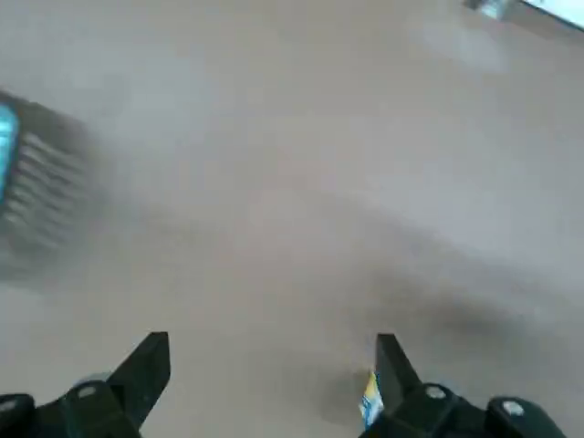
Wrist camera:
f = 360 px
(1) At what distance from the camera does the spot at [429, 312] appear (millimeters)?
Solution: 521
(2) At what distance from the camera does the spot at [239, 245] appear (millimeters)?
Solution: 507
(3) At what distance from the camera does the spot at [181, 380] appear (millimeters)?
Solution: 528
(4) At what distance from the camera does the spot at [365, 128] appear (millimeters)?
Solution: 490
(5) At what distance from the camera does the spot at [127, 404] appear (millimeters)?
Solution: 109
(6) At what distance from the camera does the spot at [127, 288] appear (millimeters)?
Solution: 511
